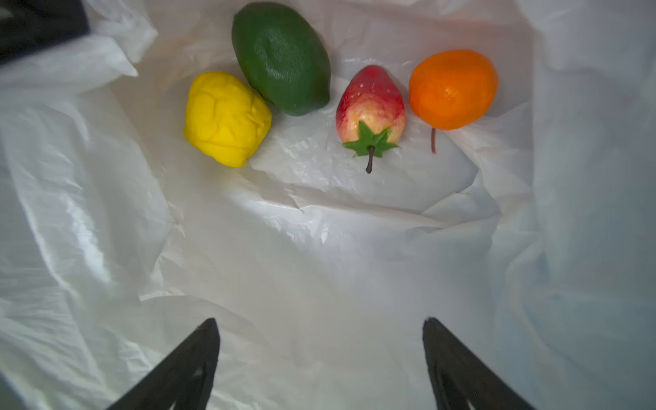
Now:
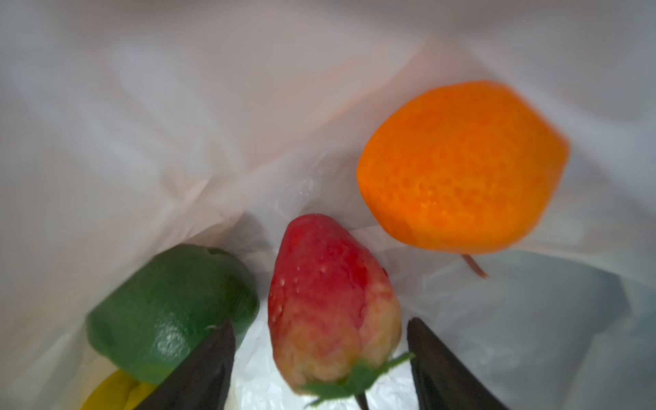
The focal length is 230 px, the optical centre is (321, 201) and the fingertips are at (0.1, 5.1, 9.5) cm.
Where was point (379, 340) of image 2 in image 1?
[397, 130]
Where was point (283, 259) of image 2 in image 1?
[363, 77]
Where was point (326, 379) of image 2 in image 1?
[371, 128]
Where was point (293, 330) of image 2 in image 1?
[367, 102]
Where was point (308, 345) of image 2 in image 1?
[373, 110]
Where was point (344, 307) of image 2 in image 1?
[393, 107]
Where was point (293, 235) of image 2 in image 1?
[373, 71]
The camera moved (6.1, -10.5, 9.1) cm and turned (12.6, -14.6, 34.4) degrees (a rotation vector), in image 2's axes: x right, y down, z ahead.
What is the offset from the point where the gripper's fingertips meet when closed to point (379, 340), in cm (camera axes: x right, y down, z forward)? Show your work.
Match in image 1: (397, 130)
Lens distortion: small
Corrected for the turn = (397, 130) rotated by (-12.6, 14.6, -34.4) degrees = (415, 128)
Disparity in y = 128 - 340 = -212 px
Pixels from centre = 128 - 201 = -73 px
Depth = (focal length · move down - pixels from centre · move ahead) / disparity = (230 · (-10.5) - (-73) · 9.1) / (-212) = (-2415 - (-664.3)) / (-212) = -1750.7 / (-212) = 8.3 cm
Right of the camera ≈ 2.1 cm
Down from the camera ≈ 4.7 cm
Offset = (right, down, depth) - fingertips = (2.1, 4.7, 8.3) - (0.1, 5.1, 9.5) = (2.0, -0.4, -1.2) cm
Between the fingers? maybe
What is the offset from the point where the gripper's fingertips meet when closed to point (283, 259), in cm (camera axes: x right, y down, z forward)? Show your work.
Match in image 1: (363, 77)
Lens distortion: small, but non-square pixels can throw off triangulation
Depth by eye ≈ 10.6 cm
Right of the camera ≈ -1.8 cm
Down from the camera ≈ 2.5 cm
Offset = (right, down, depth) - fingertips = (-1.8, 2.5, 10.6) - (0.1, 5.1, 9.5) = (-1.9, -2.6, 1.1) cm
Between the fingers? no
